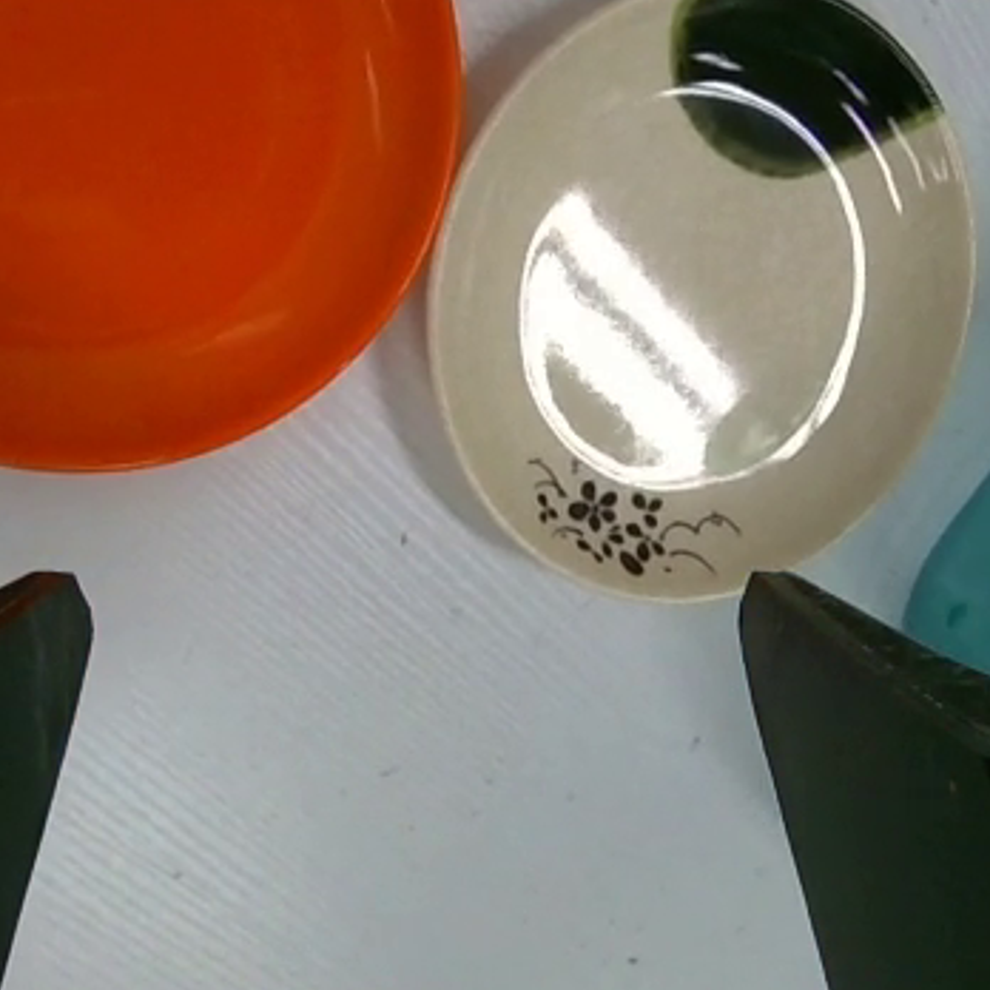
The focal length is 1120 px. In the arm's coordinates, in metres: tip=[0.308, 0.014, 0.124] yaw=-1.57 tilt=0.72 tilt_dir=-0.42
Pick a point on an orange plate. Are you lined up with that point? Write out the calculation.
Orange plate: at (41, 89)
Going straight down, the gripper lands at: (255, 433)
Gap right in the image ≈ -0.040 m
Gap up in the image ≈ 0.073 m
Image right, in the arm's axes = (cos(yaw), sin(yaw)) = (cos(-1.57), sin(-1.57)) = (0.001, -1.000)
Image up, in the arm's axes = (-sin(yaw), cos(yaw)) = (1.000, 0.001)
Move = gap right * image right + gap up * image up = -0.040 * (0.001, -1.000) + 0.073 * (1.000, 0.001) = (0.073, 0.040) m
Target = tip + move = (0.308, 0.014) + (0.073, 0.040) = (0.381, 0.054) m
Length of the move = sqrt(0.073^2 + 0.040^2) = 0.083 m
Lined up (within 0.02 m)? 0.083 >= 0.02, so no
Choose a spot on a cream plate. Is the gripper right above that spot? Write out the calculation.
Cream plate: at (706, 265)
Going straight down, the gripper lands at: (255, 433)
Gap right in the image ≈ 0.113 m
Gap up in the image ≈ 0.035 m
Image right, in the arm's axes = (cos(yaw), sin(yaw)) = (cos(-1.57), sin(-1.57)) = (0.001, -1.000)
Image up, in the arm's axes = (-sin(yaw), cos(yaw)) = (1.000, 0.001)
Move = gap right * image right + gap up * image up = 0.113 * (0.001, -1.000) + 0.035 * (1.000, 0.001) = (0.035, -0.113) m
Target = tip + move = (0.308, 0.014) + (0.035, -0.113) = (0.343, -0.099) m
Length of the move = sqrt(0.035^2 + (-0.113)^2) = 0.118 m
Lined up (within 0.02 m)? 0.118 >= 0.02, so no
